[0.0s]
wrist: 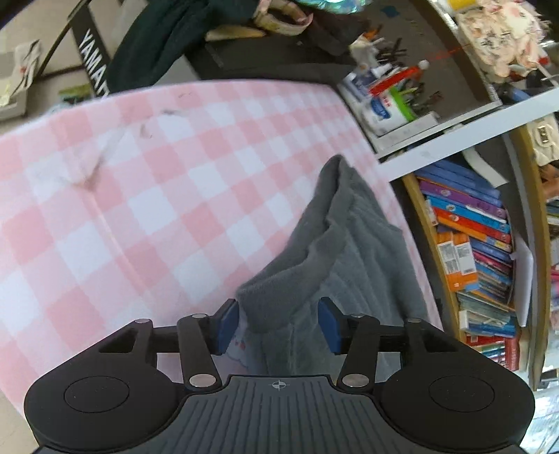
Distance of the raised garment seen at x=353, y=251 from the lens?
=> The depth is 26.8 centimeters.
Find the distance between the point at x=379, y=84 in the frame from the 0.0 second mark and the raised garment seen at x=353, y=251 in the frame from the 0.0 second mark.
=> My estimate is 37.1 centimeters.
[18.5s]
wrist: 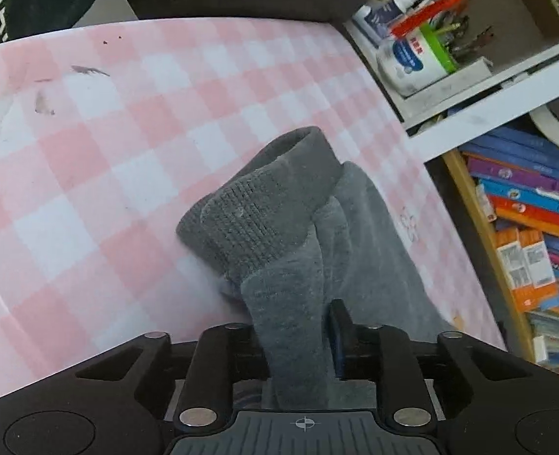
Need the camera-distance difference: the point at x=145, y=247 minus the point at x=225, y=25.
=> My estimate is -9.8 centimeters.
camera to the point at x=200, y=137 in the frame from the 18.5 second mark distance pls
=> Close to 19.2 centimeters.
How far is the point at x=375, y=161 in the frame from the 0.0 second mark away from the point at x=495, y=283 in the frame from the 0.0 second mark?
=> ~47.8 centimeters
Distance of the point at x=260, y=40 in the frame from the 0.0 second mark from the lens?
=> 26.0 centimeters or so.
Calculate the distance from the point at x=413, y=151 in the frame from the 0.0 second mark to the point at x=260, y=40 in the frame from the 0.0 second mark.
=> Somewhere around 33.7 centimeters.
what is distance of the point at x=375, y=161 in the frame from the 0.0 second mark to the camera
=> Looks like 46.6 centimeters.
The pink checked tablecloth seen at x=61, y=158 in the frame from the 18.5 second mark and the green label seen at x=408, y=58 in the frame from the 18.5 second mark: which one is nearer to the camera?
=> Should be the pink checked tablecloth.
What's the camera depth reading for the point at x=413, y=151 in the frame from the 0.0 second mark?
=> Roughly 42.9 centimeters.
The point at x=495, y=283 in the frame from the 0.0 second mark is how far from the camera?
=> The depth is 51.6 centimeters.
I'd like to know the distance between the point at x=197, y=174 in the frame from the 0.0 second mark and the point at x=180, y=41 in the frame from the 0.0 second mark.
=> About 17.8 centimeters apart.
